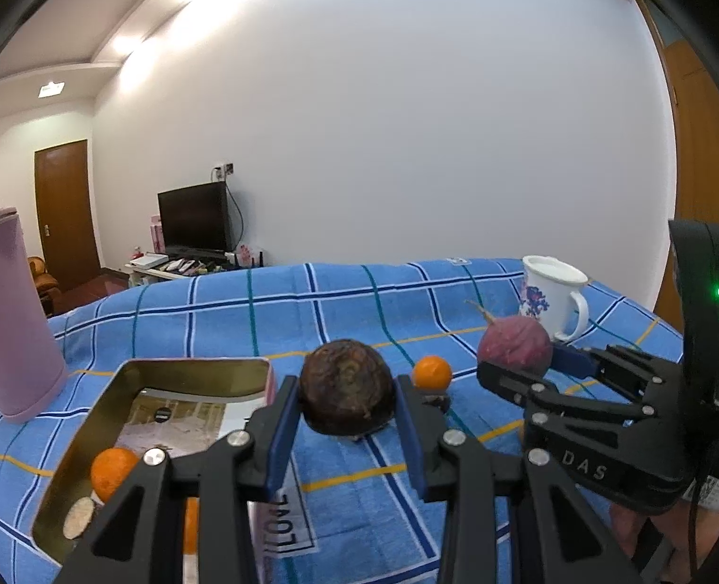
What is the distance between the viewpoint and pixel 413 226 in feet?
4.262

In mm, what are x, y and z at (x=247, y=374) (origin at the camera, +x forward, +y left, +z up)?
(220, 93, -68)

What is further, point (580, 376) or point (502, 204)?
point (502, 204)

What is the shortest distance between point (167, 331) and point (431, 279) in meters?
0.346

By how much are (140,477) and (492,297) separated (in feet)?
1.441

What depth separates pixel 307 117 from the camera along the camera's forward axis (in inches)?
50.74

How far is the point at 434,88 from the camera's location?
40.32 inches

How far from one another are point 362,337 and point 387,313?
49mm

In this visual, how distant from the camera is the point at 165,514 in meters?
0.042

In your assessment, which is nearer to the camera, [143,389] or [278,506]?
[278,506]

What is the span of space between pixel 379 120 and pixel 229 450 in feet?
4.603

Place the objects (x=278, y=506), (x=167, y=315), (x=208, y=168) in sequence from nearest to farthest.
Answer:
(x=278, y=506) < (x=167, y=315) < (x=208, y=168)

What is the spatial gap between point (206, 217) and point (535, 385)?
187.4 centimetres

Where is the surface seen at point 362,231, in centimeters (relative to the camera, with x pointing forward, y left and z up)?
(140.3, -1.4, 29.8)

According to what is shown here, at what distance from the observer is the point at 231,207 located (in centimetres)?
163.9

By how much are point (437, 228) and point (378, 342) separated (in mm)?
1047

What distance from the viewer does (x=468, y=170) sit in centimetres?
111.1

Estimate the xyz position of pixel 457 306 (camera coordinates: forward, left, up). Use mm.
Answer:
(384, -136, -18)

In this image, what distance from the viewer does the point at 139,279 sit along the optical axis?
6.055 feet

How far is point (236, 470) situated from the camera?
0.061 meters

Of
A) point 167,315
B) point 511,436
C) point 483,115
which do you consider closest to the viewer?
point 511,436

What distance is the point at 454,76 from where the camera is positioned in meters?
0.964

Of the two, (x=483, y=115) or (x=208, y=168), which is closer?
(x=483, y=115)
